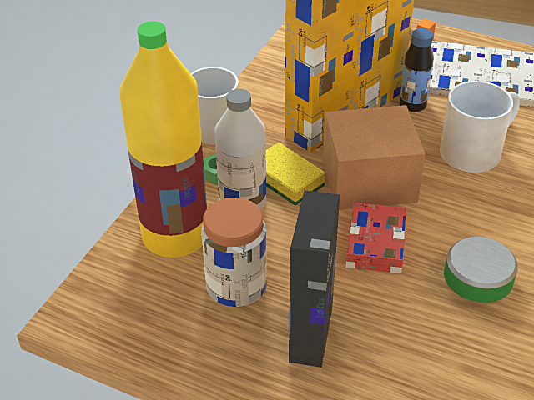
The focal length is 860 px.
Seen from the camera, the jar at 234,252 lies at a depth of 0.969 m.
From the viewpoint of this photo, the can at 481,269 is 1.034 m away.
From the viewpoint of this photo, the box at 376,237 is 1.086 m away.
